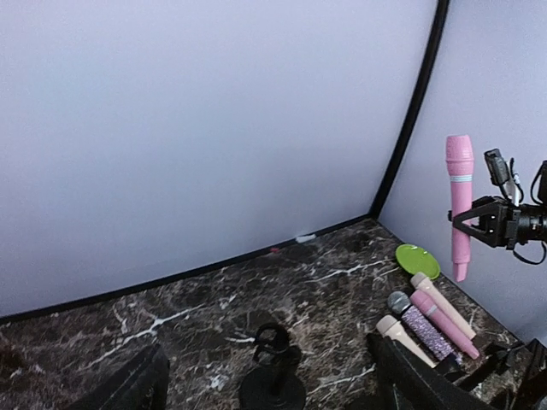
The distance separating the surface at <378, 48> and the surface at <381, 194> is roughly 51.8 centimetres.
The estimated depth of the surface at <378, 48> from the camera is 61.0 centimetres.
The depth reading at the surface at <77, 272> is 47.5 centimetres.
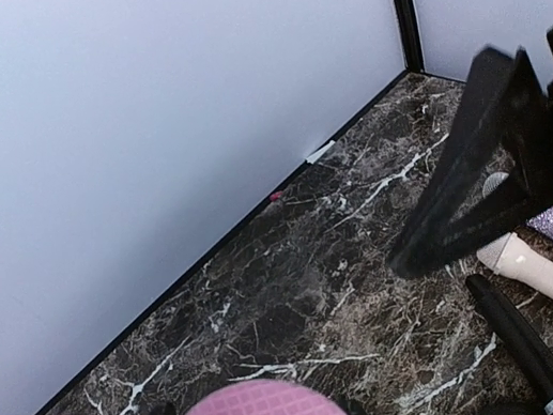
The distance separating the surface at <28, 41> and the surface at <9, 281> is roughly 28.8 centimetres.
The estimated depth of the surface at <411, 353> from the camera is 33.9 centimetres.
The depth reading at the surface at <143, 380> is 41.6 centimetres.
